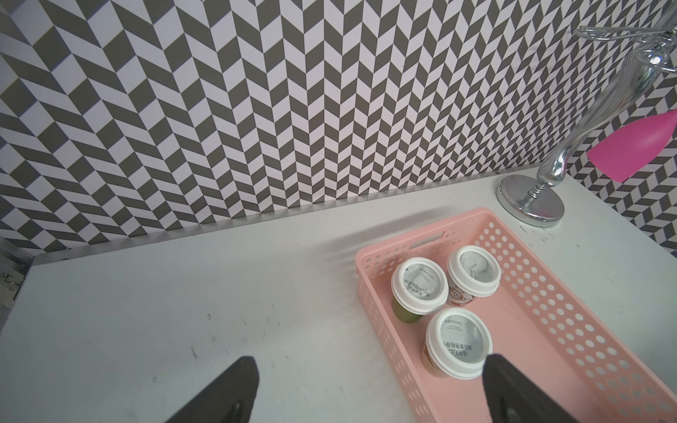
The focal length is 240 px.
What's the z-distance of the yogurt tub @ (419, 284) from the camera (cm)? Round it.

Roughly 31 cm.

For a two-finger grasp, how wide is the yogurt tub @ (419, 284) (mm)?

Around 69 mm, I'd say.

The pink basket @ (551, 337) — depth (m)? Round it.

Its depth is about 0.35 m.

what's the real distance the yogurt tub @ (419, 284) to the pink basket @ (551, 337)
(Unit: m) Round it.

My estimate is 0.23 m.

